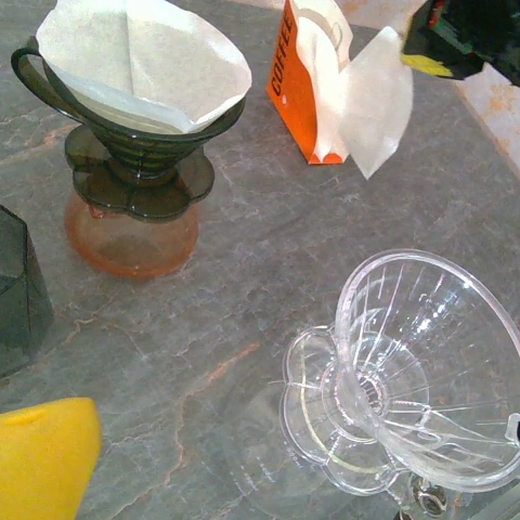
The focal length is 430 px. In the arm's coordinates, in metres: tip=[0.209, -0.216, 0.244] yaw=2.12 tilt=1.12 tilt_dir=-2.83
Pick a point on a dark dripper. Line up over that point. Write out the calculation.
Dark dripper: at (134, 163)
Going straight down, the gripper lands at: (153, 510)
Gap right in the picture ≈ -0.062 m
Gap up in the picture ≈ 0.171 m
Picture right, in the arm's axes = (cos(yaw), sin(yaw)) = (cos(2.12), sin(2.12)) = (-0.522, 0.853)
Picture up, in the arm's axes = (-sin(yaw), cos(yaw)) = (-0.853, -0.522)
Move = gap right · picture right + gap up · picture up = -0.062 · (-0.522, 0.853) + 0.171 · (-0.853, -0.522) = (-0.113, -0.142) m
New position = tip + move = (0.209, -0.216) + (-0.113, -0.142) = (0.096, -0.358) m
Distance to move = √((-0.113)² + (-0.142)²) = 0.181 m
Lined up before moving (within 0.02 m)? 0.181 ≥ 0.02, so no
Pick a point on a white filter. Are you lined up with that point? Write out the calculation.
White filter: at (141, 64)
Going straight down, the gripper lands at: (153, 510)
Gap right in the picture ≈ -0.072 m
Gap up in the picture ≈ 0.219 m
Picture right, in the arm's axes = (cos(yaw), sin(yaw)) = (cos(2.12), sin(2.12)) = (-0.522, 0.853)
Picture up, in the arm's axes = (-sin(yaw), cos(yaw)) = (-0.853, -0.522)
Move = gap right · picture right + gap up · picture up = -0.072 · (-0.522, 0.853) + 0.219 · (-0.853, -0.522) = (-0.149, -0.176) m
New position = tip + move = (0.209, -0.216) + (-0.149, -0.176) = (0.060, -0.392) m
Distance to move = √((-0.149)² + (-0.176)²) = 0.231 m
Lined up (within 0.02 m)? 0.231 ≥ 0.02, so no
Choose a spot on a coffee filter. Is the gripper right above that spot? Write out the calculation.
Coffee filter: at (378, 104)
Going straight down, the gripper lands at: (153, 510)
Gap right in the picture ≈ 0.135 m
Gap up in the picture ≈ 0.350 m
Picture right, in the arm's axes = (cos(yaw), sin(yaw)) = (cos(2.12), sin(2.12)) = (-0.522, 0.853)
Picture up, in the arm's axes = (-sin(yaw), cos(yaw)) = (-0.853, -0.522)
Move = gap right · picture right + gap up · picture up = 0.135 · (-0.522, 0.853) + 0.350 · (-0.853, -0.522) = (-0.369, -0.068) m
New position = tip + move = (0.209, -0.216) + (-0.369, -0.068) = (-0.160, -0.284) m
Distance to move = √((-0.369)² + (-0.068)²) = 0.375 m
Lined up (within 0.02 m)? 0.375 ≥ 0.02, so no
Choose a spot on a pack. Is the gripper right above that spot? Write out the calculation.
Pack: at (308, 88)
Going straight down, the gripper lands at: (153, 510)
Gap right in the picture ≈ 0.072 m
Gap up in the picture ≈ 0.384 m
Picture right, in the arm's axes = (cos(yaw), sin(yaw)) = (cos(2.12), sin(2.12)) = (-0.522, 0.853)
Picture up, in the arm's axes = (-sin(yaw), cos(yaw)) = (-0.853, -0.522)
Move = gap right · picture right + gap up · picture up = 0.072 · (-0.522, 0.853) + 0.384 · (-0.853, -0.522) = (-0.365, -0.139) m
New position = tip + move = (0.209, -0.216) + (-0.365, -0.139) = (-0.156, -0.355) m
Distance to move = √((-0.365)² + (-0.139)²) = 0.391 m
Lined up (within 0.02 m)? 0.391 ≥ 0.02, so no
